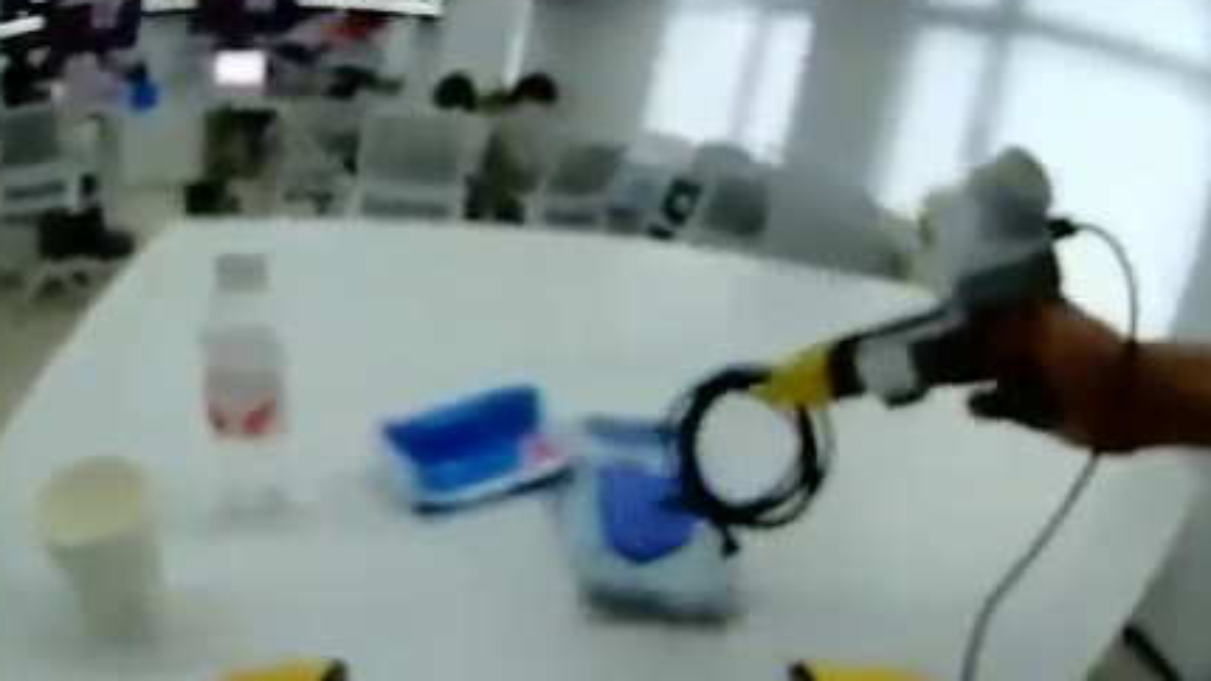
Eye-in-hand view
From this photo, how wide is the blue tissue pack at (480, 448), in millimeters?
=> 78 mm
Which object has the greater depth, the blue tissue pack at (480, 448) or the paper cup?
=> the blue tissue pack
how far away is the blue tissue pack at (480, 448) from the paper cup at (91, 510)
Use millimeters.
=> 282 mm
